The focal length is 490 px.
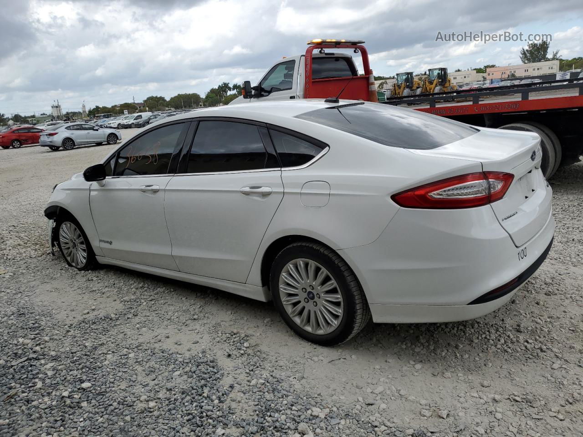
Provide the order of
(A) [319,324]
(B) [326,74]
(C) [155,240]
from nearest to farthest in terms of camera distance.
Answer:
(A) [319,324], (C) [155,240], (B) [326,74]

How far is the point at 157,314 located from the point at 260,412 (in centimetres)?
166

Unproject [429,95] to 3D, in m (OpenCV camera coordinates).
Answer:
(2.50, -2.22, 8.84)

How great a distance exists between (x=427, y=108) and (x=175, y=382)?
22.1 ft

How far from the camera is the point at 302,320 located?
3.26 metres

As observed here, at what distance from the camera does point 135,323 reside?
12.8ft

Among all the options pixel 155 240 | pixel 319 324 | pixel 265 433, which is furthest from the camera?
pixel 155 240

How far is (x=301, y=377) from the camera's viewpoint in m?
2.96

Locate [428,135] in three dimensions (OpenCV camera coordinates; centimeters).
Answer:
(90, -55, 321)

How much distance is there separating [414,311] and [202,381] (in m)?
1.35

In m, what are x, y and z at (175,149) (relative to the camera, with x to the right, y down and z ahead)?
(-0.94, -0.56, 3.96)

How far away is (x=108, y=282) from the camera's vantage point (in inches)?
190

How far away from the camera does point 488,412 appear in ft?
8.25

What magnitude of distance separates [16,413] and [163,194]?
181 cm

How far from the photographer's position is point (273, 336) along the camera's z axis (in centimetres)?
350

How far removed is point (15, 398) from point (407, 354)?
7.98 ft

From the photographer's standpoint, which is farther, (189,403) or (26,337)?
(26,337)

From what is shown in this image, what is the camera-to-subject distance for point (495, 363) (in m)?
2.94

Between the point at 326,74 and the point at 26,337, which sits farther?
the point at 326,74

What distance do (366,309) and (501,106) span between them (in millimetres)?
5567

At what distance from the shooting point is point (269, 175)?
3.24 m

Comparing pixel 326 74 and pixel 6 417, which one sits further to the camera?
pixel 326 74

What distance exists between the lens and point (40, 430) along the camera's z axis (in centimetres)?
265
